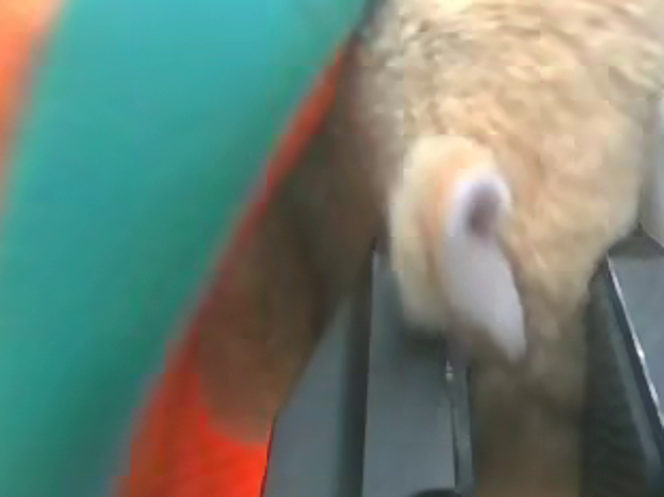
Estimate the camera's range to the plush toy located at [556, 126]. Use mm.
Approx. 72 millimeters
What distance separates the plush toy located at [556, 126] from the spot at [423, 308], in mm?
Approx. 20 millimeters
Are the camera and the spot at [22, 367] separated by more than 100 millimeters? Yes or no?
No
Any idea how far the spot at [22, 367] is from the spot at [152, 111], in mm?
Approx. 23 millimeters
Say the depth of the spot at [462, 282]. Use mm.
Approx. 70 millimeters
